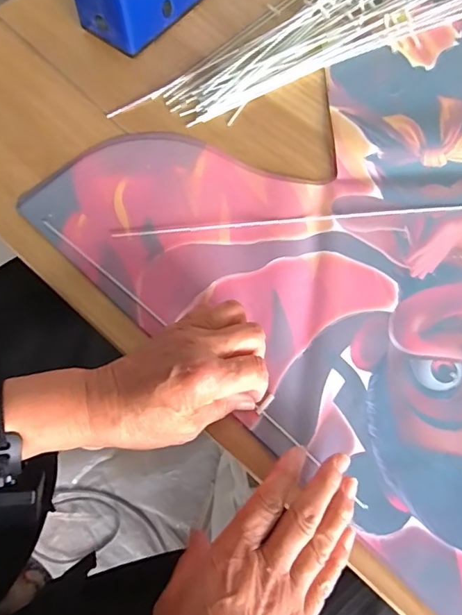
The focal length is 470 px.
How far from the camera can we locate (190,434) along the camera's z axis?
0.30 m

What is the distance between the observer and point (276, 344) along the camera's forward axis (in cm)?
36.1

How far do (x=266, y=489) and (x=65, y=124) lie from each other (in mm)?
358

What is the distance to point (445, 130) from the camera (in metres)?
0.43

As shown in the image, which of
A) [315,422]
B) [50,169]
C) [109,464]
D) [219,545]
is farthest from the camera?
[109,464]

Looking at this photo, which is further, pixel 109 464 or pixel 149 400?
pixel 109 464

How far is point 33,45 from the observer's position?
468 millimetres

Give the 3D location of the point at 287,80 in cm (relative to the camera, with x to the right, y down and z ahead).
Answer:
(5.5, -22.0, 45.3)

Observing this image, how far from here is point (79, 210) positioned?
40.5 centimetres

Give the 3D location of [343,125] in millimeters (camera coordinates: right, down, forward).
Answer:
(105, -169, 433)

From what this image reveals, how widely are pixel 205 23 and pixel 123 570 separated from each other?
517 millimetres

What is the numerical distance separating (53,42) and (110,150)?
14.7 cm

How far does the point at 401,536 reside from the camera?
0.31m

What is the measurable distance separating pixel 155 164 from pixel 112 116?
0.07m

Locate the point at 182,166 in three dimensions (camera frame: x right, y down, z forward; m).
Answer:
(-0.042, -0.124, 0.417)

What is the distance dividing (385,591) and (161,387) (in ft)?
0.67

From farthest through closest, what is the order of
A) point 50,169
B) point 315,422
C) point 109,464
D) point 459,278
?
point 109,464 > point 50,169 > point 459,278 > point 315,422

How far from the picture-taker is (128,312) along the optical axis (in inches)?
14.72

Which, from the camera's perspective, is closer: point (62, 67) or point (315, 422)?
point (315, 422)

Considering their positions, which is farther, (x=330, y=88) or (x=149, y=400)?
(x=330, y=88)

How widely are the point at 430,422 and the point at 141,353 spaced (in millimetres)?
214

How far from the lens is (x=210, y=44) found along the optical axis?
19.11 inches

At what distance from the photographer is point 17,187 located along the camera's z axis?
41.4cm
